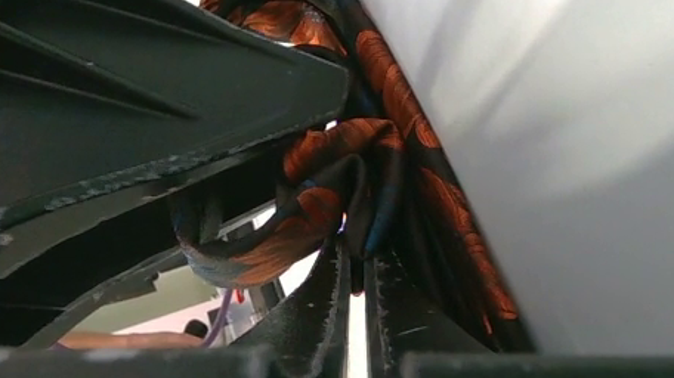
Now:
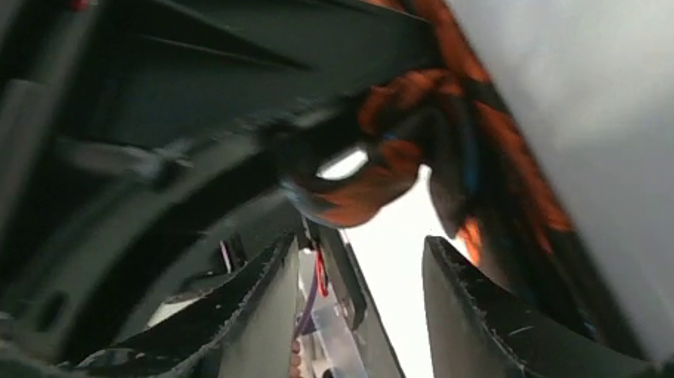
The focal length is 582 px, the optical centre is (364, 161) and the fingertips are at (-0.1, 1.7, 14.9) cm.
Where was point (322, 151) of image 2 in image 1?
[235, 199]
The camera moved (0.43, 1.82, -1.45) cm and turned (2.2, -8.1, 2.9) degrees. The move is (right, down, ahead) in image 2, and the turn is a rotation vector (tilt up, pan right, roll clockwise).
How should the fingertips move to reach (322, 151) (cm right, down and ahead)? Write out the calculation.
Match in image 1: (235, 199)
Lens distortion: small
Without the rotation = (235, 199) rotated by (-2.2, 8.1, -2.9) degrees = (322, 225)
Disparity in y = 225 - 151 = 74 px
Pixels from centre = 225 - 161 = 64 px
Depth = (focal length * move down - pixels from centre * move ahead) / disparity = (582 * 1.82 - 64 * (-1.45)) / 74 = (1059.24 - (-92.8)) / 74 = 1152.04 / 74 = 15.6 cm
Right of the camera = (x - centre x) * depth / focal length = (322 - 364) * 15.6 / 582 = -1.1 cm
Down from the camera = (y - centre y) * depth / focal length = (151 - 161) * 15.6 / 582 = -0.3 cm
Offset = (right, down, depth) - fingertips = (-1.1, -0.3, 15.6) - (-0.1, 1.7, 14.9) = (-1.0, -2.0, 0.7) cm
If I closed now, would that point be between the fingertips? no
